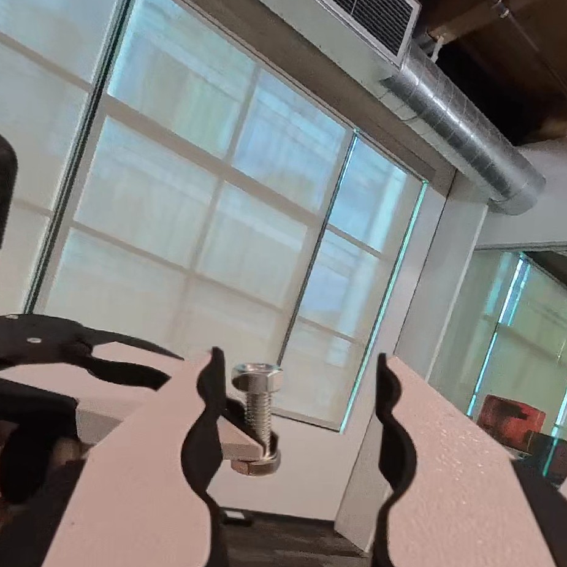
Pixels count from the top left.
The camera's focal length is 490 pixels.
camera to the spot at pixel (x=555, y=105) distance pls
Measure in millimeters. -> about 3686 mm
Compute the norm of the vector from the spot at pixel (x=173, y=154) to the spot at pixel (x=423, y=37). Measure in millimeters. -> about 1582 mm
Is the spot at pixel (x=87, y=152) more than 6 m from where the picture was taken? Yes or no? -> no
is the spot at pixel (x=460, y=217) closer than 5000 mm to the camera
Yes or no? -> yes
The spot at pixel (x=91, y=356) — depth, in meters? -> about 0.214 m
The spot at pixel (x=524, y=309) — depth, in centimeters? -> about 470.0 cm
